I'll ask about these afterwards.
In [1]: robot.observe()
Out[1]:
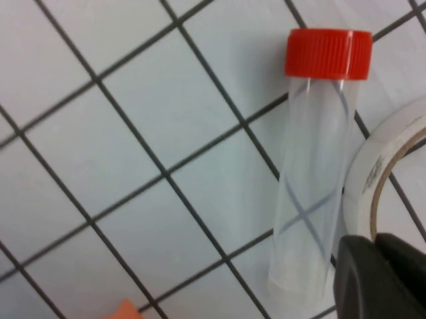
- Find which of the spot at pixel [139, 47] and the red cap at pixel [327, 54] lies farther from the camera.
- The spot at pixel [139, 47], I'd say.
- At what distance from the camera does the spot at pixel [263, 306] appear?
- About 188 millimeters.
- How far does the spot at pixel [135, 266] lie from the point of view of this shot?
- 186 millimeters, roughly.
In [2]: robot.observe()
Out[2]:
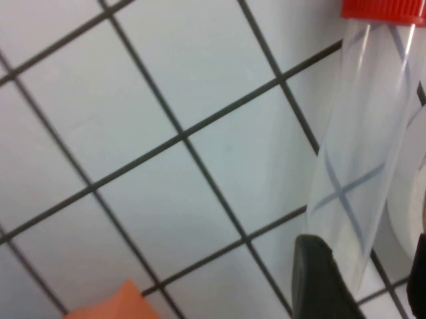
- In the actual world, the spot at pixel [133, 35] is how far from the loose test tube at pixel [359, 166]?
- I get 90 millimeters.
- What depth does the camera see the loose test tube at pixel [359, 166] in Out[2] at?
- 138 millimeters or so.
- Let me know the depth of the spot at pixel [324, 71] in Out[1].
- It's roughly 137 millimeters from the lens.
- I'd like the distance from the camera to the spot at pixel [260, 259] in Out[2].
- 161 millimeters from the camera.
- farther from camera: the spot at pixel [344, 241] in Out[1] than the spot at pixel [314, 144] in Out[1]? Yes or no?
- no
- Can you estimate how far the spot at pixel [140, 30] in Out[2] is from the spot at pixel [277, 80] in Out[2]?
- approx 51 millimeters
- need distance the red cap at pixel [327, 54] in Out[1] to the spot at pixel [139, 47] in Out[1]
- Just about 75 millimeters.
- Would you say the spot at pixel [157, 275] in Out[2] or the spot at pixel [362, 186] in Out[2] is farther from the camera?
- The spot at pixel [157, 275] in Out[2] lies farther out.
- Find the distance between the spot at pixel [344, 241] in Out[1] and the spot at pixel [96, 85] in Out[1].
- Estimated: 115 millimeters.
